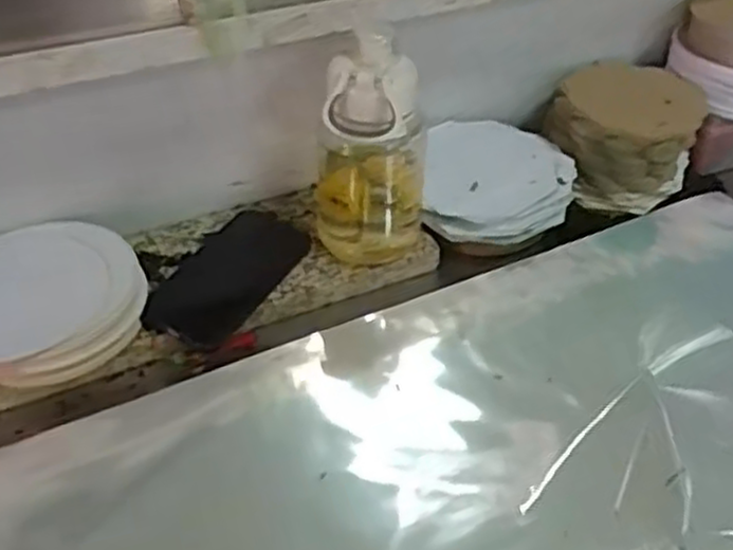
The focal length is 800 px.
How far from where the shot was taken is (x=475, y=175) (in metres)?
0.738

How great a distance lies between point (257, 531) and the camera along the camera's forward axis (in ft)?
1.865

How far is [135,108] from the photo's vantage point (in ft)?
2.109

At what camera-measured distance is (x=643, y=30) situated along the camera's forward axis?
2.750 ft

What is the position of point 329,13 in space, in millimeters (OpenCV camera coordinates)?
(-28, -199, 603)

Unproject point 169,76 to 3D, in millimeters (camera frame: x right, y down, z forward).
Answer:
(-153, -155, 626)

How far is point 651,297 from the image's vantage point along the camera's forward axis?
718 mm

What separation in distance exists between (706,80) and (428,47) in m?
0.338

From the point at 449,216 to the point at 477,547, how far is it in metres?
0.280

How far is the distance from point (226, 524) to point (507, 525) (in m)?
0.196

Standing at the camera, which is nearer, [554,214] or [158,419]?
[158,419]

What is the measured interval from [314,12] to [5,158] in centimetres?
26.3

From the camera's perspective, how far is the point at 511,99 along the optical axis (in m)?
0.799

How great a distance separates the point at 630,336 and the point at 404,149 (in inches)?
10.62

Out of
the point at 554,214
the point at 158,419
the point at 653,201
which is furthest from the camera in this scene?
the point at 653,201

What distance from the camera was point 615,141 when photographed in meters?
0.749

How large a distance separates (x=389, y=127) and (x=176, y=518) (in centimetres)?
31.9

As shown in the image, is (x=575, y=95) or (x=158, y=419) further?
(x=575, y=95)

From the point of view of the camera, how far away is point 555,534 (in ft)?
1.804

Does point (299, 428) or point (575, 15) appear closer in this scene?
point (299, 428)

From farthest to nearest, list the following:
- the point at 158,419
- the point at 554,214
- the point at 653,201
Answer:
1. the point at 653,201
2. the point at 554,214
3. the point at 158,419

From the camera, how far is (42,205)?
66.8 centimetres

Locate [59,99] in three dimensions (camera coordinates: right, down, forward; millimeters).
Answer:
(-230, -132, 607)
